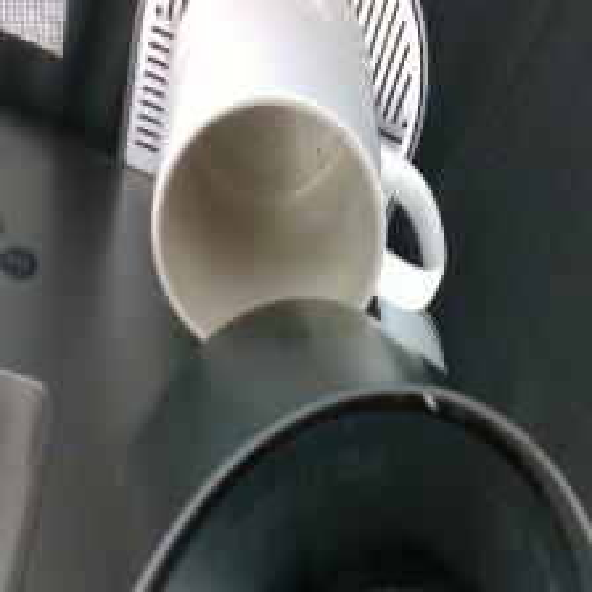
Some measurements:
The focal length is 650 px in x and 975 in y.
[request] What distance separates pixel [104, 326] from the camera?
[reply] Pixel [104, 326] sits about 0.290 m away.
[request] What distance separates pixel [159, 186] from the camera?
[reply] Pixel [159, 186] sits about 0.251 m away.
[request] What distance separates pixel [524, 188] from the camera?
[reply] Pixel [524, 188] sits about 0.392 m away.
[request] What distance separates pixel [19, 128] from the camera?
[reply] Pixel [19, 128] sits about 0.340 m away.
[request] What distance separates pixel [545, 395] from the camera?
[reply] Pixel [545, 395] sits about 0.469 m away.
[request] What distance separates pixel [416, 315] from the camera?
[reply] Pixel [416, 315] sits about 0.401 m away.
